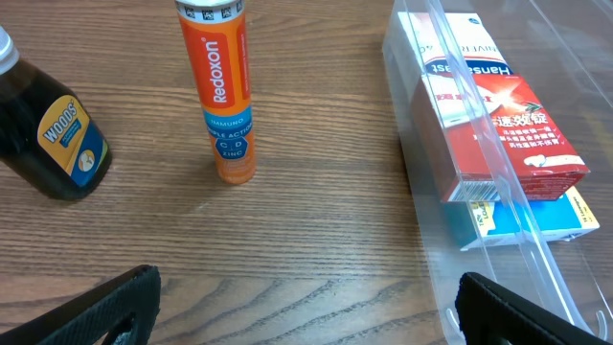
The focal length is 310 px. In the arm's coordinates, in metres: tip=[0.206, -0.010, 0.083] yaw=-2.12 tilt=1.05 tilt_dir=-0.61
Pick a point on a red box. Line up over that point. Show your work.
Red box: pixel (548, 163)
Where the gripper would land: (288, 326)
Error right in the picture ≈ 0.138 m
Error up in the picture ≈ 0.077 m
Picture right, in the arm's axes = (cos(yaw), sin(yaw)) = (cos(-2.12), sin(-2.12)) = (-0.522, -0.853)
Picture up, in the arm's axes = (-sin(yaw), cos(yaw)) = (0.853, -0.522)
Move = error right × picture right + error up × picture up = 0.138 × (-0.522, -0.853) + 0.077 × (0.853, -0.522) = (-0.006, -0.158) m
New position = tip + move = (0.206, -0.010) + (-0.006, -0.158) = (0.200, -0.168) m
Distance to move = √((-0.006)² + (-0.158)²) = 0.158 m
Lined up already (within 0.02 m)? 0.158 ≥ 0.02, so no
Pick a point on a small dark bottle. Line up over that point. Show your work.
Small dark bottle: pixel (54, 147)
Where the gripper would land: (288, 326)
Error right in the picture ≈ -0.134 m
Error up in the picture ≈ 0.081 m
Picture right, in the arm's axes = (cos(yaw), sin(yaw)) = (cos(-2.12), sin(-2.12)) = (-0.522, -0.853)
Picture up, in the arm's axes = (-sin(yaw), cos(yaw)) = (0.853, -0.522)
Move = error right × picture right + error up × picture up = -0.134 × (-0.522, -0.853) + 0.081 × (0.853, -0.522) = (0.139, 0.072) m
New position = tip + move = (0.206, -0.010) + (0.139, 0.072) = (0.345, 0.062) m
Distance to move = √(0.139² + 0.072²) = 0.157 m
Lined up already (within 0.02 m)? 0.157 ≥ 0.02, so no
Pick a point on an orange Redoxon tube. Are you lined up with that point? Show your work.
Orange Redoxon tube: pixel (212, 18)
Where the gripper would land: (288, 326)
Error right in the picture ≈ -0.040 m
Error up in the picture ≈ 0.092 m
Picture right, in the arm's axes = (cos(yaw), sin(yaw)) = (cos(-2.12), sin(-2.12)) = (-0.522, -0.853)
Picture up, in the arm's axes = (-sin(yaw), cos(yaw)) = (0.853, -0.522)
Move = error right × picture right + error up × picture up = -0.040 × (-0.522, -0.853) + 0.092 × (0.853, -0.522) = (0.099, -0.014) m
New position = tip + move = (0.206, -0.010) + (0.099, -0.014) = (0.305, -0.024) m
Distance to move = √(0.099² + (-0.014)²) = 0.100 m
Lined up (within 0.02 m)? 0.100 ≥ 0.02, so no
